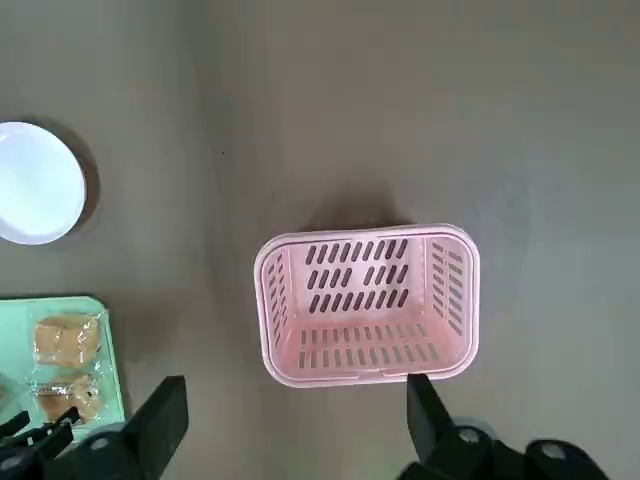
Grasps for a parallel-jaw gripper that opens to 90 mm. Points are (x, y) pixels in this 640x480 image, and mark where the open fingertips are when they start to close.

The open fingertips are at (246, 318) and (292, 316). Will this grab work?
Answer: Yes

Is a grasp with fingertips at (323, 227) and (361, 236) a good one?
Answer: No

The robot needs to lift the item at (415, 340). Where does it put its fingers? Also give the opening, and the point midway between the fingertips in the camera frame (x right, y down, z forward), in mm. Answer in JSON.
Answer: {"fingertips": [[342, 207], [357, 254]], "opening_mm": 62, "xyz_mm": [35, -13, 482]}

